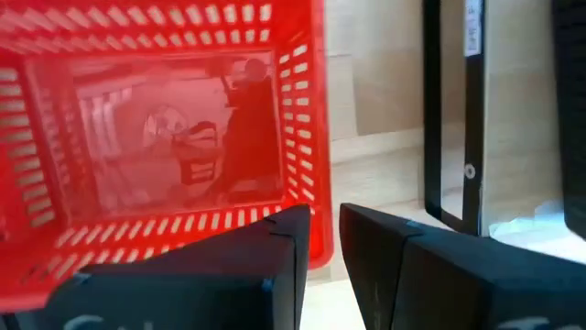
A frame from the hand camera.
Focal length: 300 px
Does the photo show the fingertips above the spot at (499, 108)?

no

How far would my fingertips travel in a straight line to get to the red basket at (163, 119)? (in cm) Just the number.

11.7

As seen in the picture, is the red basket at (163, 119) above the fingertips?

yes

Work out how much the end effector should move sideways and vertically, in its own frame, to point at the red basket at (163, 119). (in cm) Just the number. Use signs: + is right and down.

(-8.7, -2.3)

